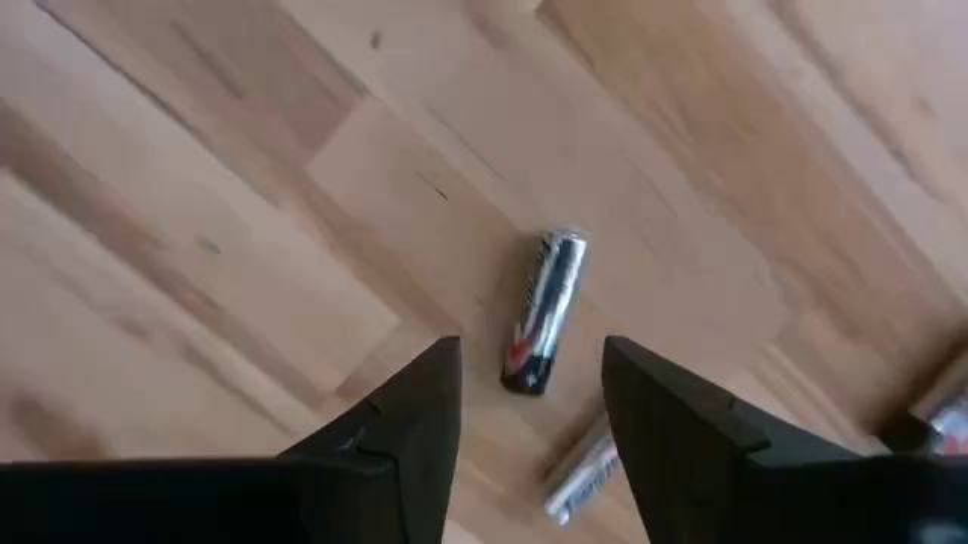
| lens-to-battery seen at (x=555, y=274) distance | 14cm |
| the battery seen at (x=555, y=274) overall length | 5cm |
